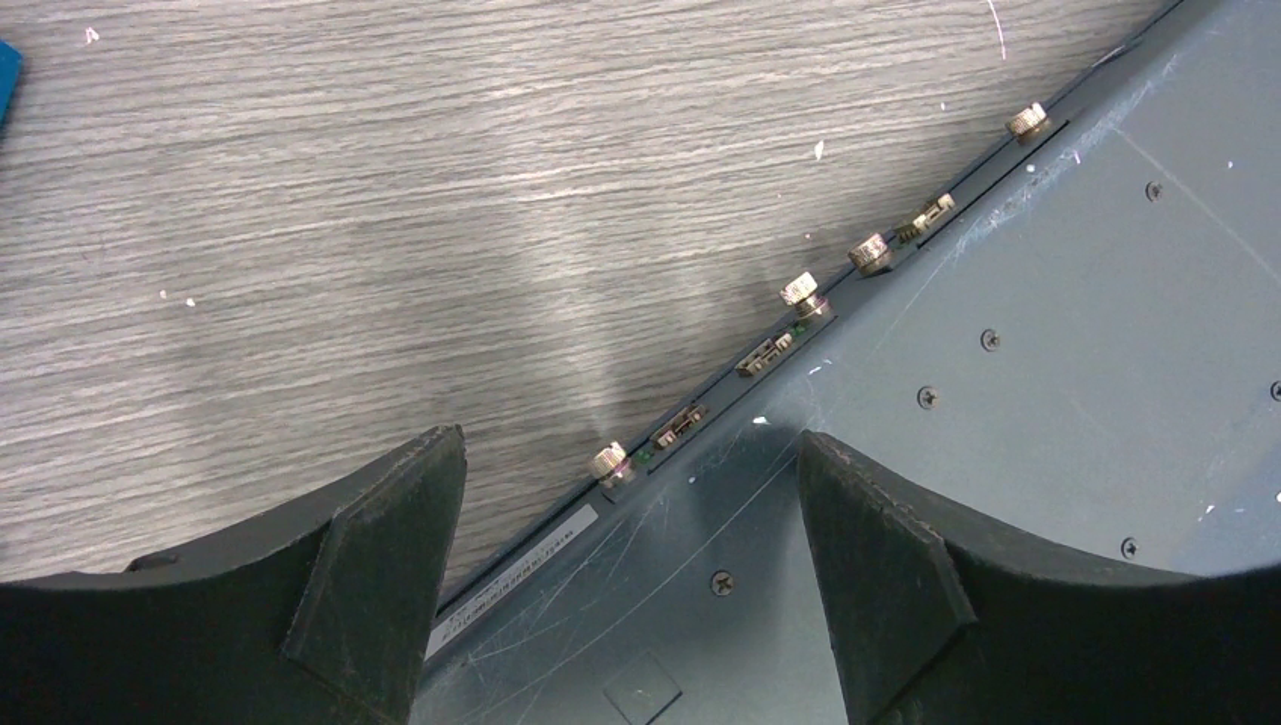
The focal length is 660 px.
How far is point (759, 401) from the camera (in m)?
0.155
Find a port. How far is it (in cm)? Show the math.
Location: (682, 426)
Opposite edges: (654, 446), (701, 405)
Size in the image = sqrt((701 - 654)^2 + (446 - 405)^2) = 62 px
True size: about 1.6 cm
Distance from the camera = focal length * true size / size in the image = 660 * 1.6 / 62 = 17.0 cm
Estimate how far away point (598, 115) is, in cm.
19.3
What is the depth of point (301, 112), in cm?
17.5
